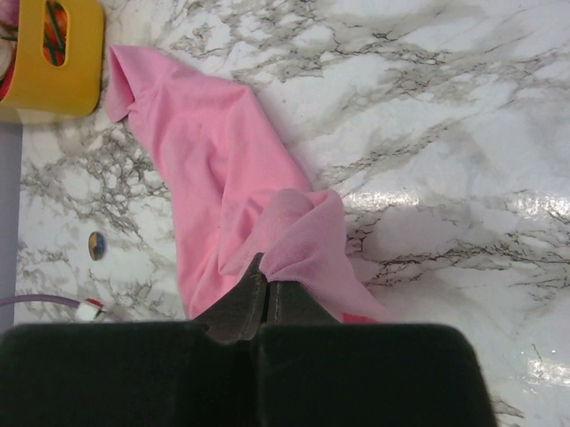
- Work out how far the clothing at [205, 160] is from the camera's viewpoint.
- ~38.2 cm.
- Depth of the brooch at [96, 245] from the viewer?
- ~51.9 cm.
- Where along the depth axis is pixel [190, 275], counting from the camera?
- ~38.5 cm.
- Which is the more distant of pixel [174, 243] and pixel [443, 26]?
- Pixel [174, 243].
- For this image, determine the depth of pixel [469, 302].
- ~27.1 cm.
